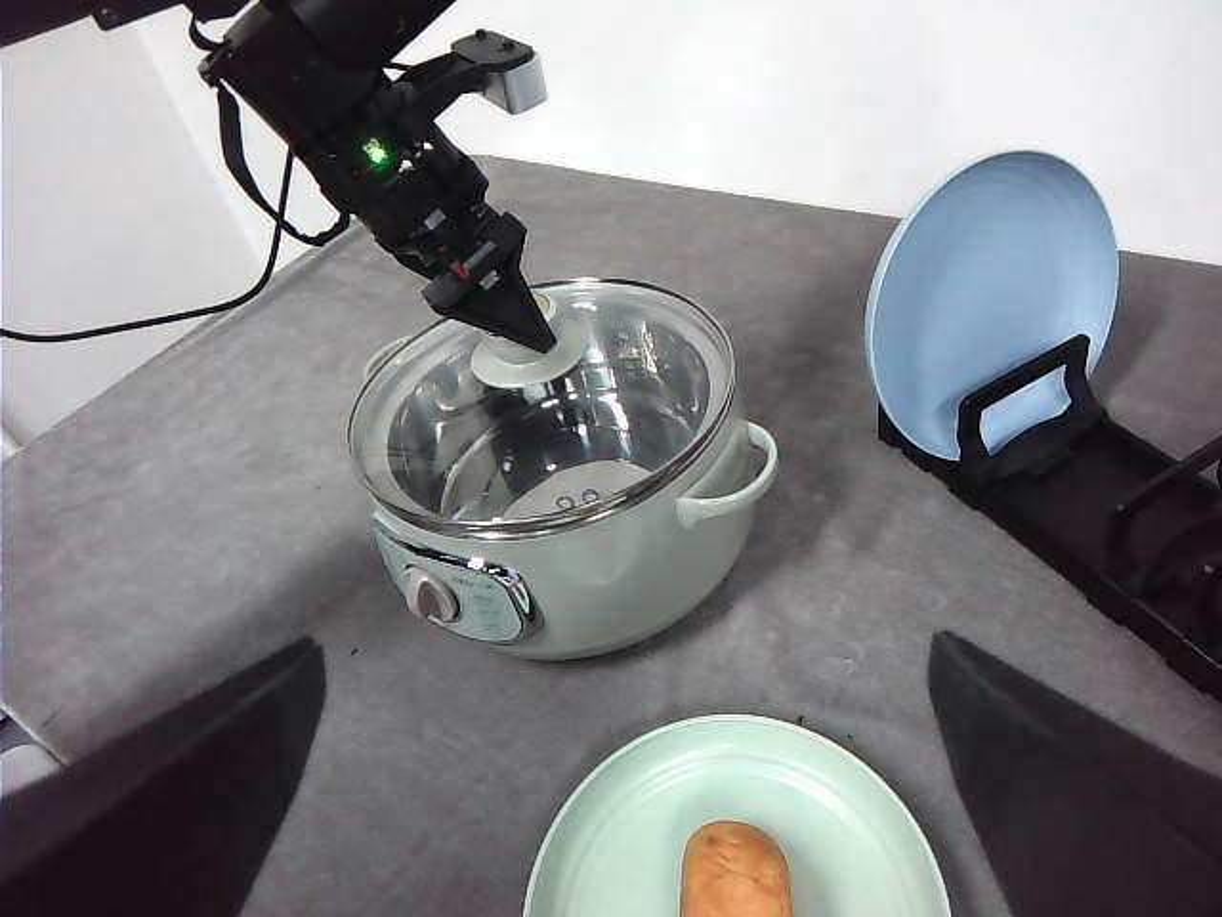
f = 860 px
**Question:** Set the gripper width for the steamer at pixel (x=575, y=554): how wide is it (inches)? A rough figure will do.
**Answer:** 9 inches

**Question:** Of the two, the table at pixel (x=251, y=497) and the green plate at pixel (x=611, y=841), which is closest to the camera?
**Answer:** The green plate

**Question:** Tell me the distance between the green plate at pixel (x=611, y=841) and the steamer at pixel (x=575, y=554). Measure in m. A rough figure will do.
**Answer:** 0.15 meters

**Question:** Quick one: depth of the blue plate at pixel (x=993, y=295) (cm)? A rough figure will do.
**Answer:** 58 centimeters

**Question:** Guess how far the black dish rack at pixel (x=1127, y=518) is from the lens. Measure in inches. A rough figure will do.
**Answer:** 19 inches

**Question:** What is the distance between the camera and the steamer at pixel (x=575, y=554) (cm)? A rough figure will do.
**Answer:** 46 centimeters

